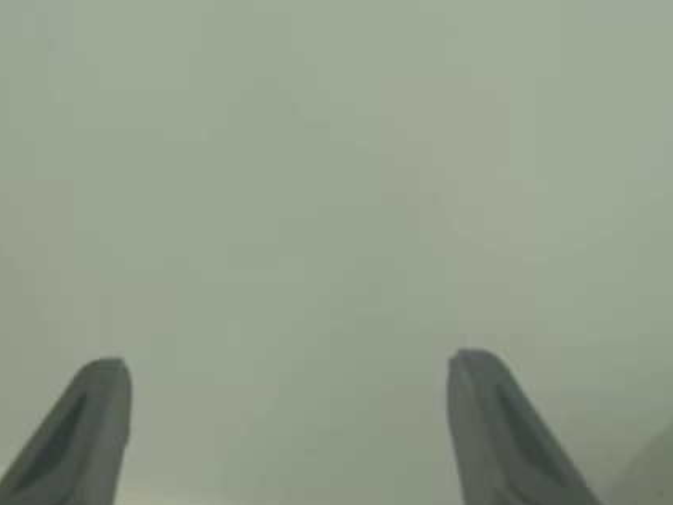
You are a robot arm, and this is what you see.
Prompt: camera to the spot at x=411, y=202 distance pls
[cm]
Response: 44.1 centimetres

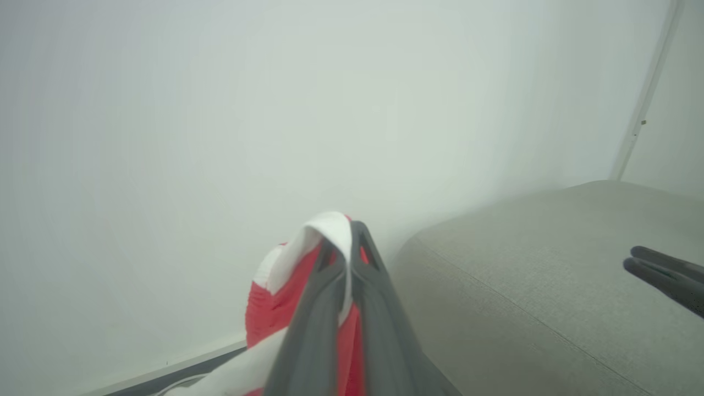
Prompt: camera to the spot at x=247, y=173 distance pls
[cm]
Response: 51.6 centimetres

